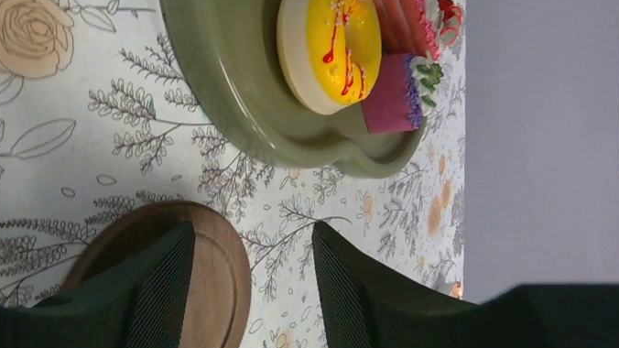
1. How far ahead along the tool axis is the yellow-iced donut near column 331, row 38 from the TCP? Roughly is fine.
0.07 m more.
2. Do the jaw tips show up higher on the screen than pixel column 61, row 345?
Yes.
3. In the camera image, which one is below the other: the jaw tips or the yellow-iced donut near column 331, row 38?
In the camera image, the jaw tips are below the yellow-iced donut near column 331, row 38.
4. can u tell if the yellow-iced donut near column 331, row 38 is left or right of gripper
Right, judging by the image.
